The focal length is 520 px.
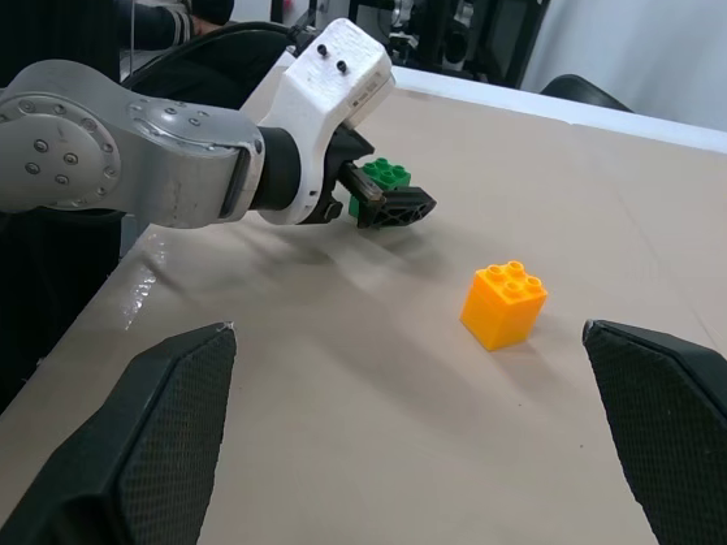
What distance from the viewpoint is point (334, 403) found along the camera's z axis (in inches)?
9.69

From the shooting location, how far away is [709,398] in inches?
2.67

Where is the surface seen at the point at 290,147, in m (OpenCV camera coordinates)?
(-0.039, -0.068, 0.281)

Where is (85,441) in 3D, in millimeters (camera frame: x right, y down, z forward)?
(-33, 20, 60)

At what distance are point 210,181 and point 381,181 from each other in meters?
0.14

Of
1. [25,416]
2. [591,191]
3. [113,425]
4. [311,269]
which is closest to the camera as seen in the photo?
[113,425]

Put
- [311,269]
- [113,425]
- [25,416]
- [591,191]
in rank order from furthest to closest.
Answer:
[591,191], [311,269], [25,416], [113,425]

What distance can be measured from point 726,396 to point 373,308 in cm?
24.6

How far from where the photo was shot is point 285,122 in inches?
11.36

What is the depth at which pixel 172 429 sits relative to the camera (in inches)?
2.70

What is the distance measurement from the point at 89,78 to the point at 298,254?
6.16 inches

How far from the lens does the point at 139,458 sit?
6.0 cm

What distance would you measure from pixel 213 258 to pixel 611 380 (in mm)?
271

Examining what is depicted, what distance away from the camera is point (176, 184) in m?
0.24

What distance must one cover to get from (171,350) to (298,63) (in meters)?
0.24

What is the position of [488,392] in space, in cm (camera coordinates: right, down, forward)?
(6.5, 6.3, 26.9)

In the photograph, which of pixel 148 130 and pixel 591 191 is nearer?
pixel 148 130

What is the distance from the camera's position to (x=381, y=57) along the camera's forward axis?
0.26m

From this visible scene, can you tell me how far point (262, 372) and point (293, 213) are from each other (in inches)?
3.72

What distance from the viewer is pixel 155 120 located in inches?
9.12

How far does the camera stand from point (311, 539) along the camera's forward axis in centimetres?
19.1

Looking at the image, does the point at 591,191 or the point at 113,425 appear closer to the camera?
the point at 113,425
